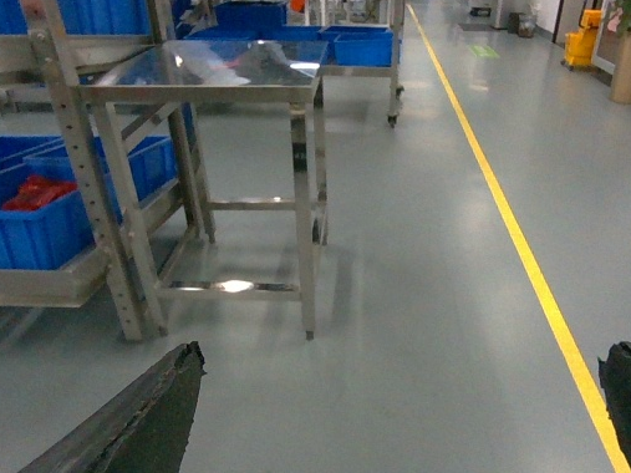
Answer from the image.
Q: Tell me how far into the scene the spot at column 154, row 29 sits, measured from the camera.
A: 5.6 feet
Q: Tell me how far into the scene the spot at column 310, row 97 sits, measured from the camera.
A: 3.8 feet
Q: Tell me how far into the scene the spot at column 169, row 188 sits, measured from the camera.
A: 6.4 feet
